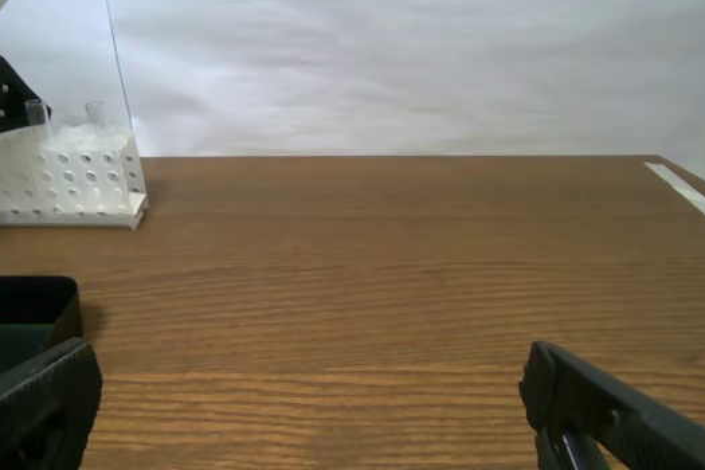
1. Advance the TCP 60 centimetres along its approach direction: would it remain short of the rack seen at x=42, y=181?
No.
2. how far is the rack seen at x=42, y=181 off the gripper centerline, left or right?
Left: 0.284 metres.
